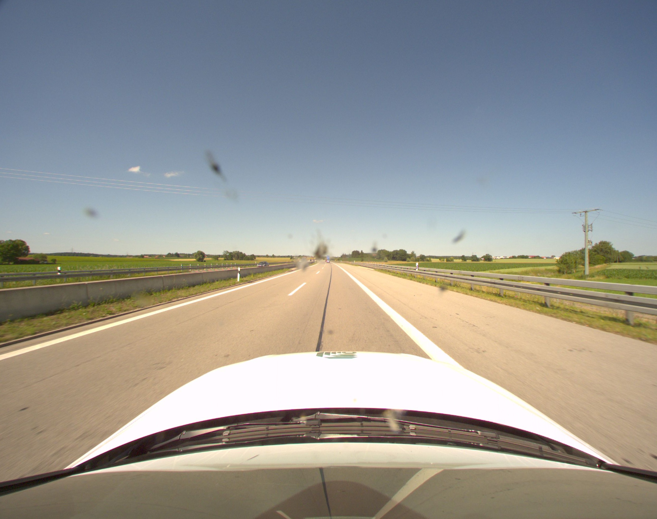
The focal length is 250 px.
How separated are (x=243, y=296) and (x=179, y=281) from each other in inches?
179

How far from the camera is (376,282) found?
16076mm

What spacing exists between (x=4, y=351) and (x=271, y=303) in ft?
18.9

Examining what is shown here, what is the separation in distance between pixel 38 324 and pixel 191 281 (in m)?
7.97

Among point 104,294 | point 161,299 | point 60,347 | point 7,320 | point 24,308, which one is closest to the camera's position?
point 60,347

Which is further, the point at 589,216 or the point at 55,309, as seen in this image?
the point at 589,216

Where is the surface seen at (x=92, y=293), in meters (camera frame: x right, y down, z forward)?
(-8.08, 1.18, 8.25)

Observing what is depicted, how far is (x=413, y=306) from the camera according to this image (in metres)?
7.84

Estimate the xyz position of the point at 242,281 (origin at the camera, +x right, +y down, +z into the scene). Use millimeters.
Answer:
(-6716, 1685, 18152)

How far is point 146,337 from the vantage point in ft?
16.7

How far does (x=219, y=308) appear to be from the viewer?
8.15 meters

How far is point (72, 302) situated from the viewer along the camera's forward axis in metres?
7.50

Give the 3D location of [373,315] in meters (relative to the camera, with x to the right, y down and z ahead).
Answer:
(1.11, 1.55, 6.75)

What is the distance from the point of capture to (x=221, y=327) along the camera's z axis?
578cm

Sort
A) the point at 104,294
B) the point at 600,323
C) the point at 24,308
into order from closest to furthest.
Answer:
the point at 600,323 < the point at 24,308 < the point at 104,294

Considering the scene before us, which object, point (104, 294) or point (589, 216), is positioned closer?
point (104, 294)

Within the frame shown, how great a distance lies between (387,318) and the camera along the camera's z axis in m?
6.26

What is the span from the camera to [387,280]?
17515 mm

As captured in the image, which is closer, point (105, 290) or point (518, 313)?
point (518, 313)

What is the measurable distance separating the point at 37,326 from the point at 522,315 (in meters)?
12.0

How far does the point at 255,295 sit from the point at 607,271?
3148 inches

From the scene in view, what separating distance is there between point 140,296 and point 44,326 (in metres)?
4.00

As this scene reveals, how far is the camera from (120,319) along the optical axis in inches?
267
